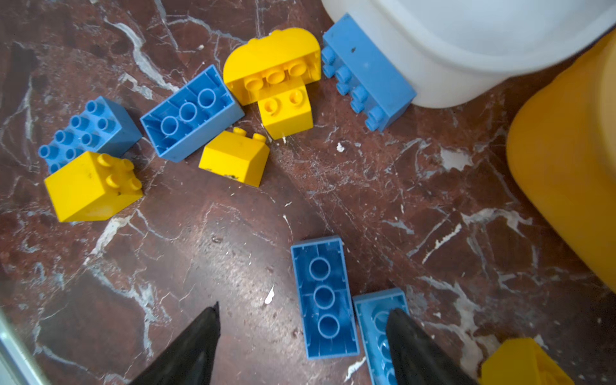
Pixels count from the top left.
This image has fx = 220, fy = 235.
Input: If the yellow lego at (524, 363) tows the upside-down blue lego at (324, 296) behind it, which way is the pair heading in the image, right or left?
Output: right
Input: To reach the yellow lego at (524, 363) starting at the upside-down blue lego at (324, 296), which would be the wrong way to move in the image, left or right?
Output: left
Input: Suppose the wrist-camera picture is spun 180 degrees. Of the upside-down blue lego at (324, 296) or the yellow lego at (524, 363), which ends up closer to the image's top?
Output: the yellow lego
